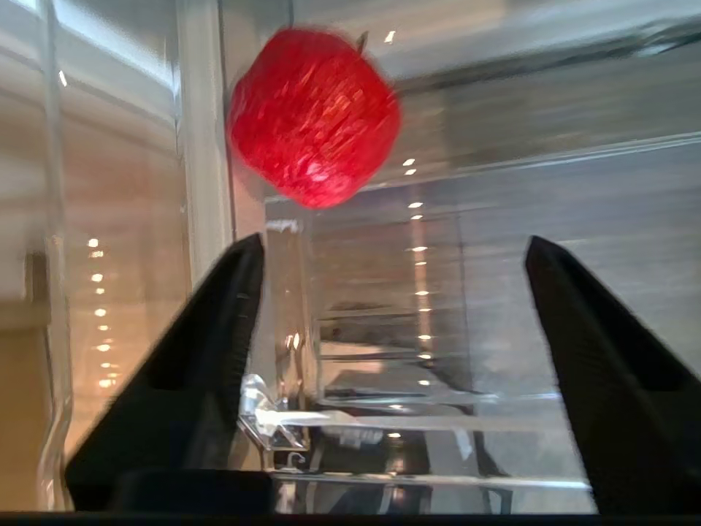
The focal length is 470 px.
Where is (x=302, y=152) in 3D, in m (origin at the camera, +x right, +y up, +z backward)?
(-0.020, 0.046, -0.199)

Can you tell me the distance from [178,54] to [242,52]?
3.3cm

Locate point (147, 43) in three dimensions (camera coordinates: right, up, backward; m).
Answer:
(-0.104, 0.112, -0.241)

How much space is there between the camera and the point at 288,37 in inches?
7.68

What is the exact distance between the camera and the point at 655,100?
0.844ft

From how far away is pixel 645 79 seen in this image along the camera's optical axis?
0.259 meters

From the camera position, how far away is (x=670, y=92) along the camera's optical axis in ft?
0.837

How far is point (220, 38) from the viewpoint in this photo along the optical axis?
24.2cm

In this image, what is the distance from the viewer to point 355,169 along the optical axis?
220 mm

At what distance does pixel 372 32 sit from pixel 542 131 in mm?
115

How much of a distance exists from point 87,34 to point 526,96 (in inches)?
9.44

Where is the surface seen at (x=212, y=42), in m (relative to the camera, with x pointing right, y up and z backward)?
(-0.071, 0.113, -0.241)

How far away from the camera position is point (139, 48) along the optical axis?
243 millimetres

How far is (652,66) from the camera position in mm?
258

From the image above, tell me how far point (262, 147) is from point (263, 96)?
2.0cm

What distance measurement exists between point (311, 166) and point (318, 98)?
2.9 cm

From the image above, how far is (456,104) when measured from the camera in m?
0.290
